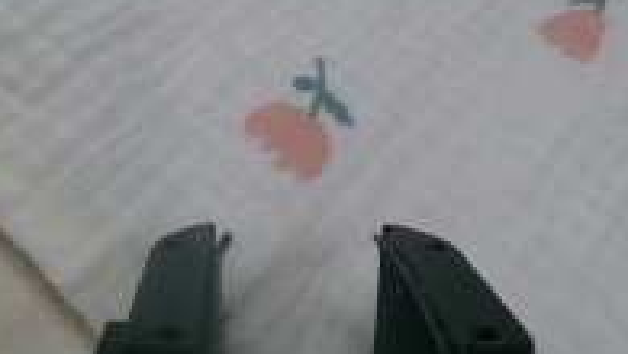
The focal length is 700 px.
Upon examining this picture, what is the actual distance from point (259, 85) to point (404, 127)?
31 mm

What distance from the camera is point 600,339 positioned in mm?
112

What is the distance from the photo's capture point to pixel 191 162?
0.130 metres

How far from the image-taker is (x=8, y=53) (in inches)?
5.20

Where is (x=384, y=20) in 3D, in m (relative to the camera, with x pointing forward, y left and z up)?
(0.163, -0.015, 0.035)

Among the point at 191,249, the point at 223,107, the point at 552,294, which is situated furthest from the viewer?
the point at 223,107

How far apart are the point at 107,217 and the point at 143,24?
4.8 centimetres

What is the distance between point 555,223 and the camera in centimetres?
13.7

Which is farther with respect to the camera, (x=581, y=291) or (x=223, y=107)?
(x=223, y=107)

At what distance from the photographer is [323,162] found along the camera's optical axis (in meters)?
0.136

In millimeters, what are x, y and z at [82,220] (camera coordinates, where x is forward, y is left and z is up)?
(118, 40, -7)

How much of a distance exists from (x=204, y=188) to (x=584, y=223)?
0.239 ft

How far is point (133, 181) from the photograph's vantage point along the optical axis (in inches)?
4.74

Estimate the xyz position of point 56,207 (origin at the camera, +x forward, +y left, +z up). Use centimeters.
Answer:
(11.8, 4.5, -0.5)

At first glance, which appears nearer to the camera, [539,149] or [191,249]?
[191,249]

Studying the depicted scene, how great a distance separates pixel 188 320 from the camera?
0.075 metres

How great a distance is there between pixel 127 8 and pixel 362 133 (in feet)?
0.184

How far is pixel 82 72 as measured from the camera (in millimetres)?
134

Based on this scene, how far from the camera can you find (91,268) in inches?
4.47

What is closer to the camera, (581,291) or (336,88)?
(581,291)

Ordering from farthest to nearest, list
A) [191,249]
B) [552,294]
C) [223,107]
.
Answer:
[223,107] → [552,294] → [191,249]

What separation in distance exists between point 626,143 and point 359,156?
61 millimetres

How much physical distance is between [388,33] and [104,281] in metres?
0.086
